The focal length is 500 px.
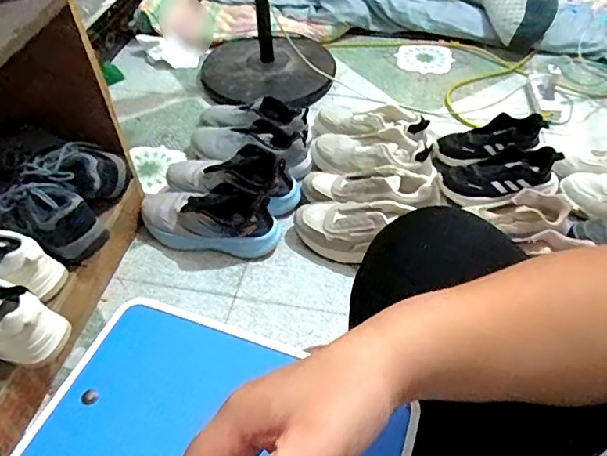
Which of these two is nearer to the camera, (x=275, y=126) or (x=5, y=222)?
(x=5, y=222)

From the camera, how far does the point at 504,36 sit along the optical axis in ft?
4.667

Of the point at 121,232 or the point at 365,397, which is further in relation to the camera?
the point at 121,232

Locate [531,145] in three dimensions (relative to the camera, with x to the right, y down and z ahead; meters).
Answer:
(0.488, -0.177, 1.066)

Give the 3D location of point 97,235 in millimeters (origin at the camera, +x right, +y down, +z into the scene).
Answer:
(-350, 13, 858)

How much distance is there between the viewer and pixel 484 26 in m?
1.456

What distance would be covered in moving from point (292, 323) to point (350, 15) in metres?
1.053

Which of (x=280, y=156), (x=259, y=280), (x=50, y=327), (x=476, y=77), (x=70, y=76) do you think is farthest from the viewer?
(x=476, y=77)

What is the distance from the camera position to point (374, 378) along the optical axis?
227mm

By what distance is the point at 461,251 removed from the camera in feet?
1.353

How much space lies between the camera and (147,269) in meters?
0.988

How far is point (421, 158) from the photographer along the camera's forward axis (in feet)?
3.338

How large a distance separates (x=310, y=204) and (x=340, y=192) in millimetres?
68

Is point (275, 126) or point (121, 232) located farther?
point (275, 126)

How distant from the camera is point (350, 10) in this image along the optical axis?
1525 millimetres

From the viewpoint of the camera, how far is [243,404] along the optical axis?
231 millimetres

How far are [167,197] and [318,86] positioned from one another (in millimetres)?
573

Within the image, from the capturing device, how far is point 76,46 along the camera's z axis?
2.590 feet

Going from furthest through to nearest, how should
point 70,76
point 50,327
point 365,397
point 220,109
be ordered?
1. point 220,109
2. point 70,76
3. point 50,327
4. point 365,397

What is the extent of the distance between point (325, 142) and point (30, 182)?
1.965ft

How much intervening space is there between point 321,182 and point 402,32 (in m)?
0.759

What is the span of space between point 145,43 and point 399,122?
0.846 meters

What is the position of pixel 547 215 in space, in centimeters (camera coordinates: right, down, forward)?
(47.7, -2.4, 97.5)
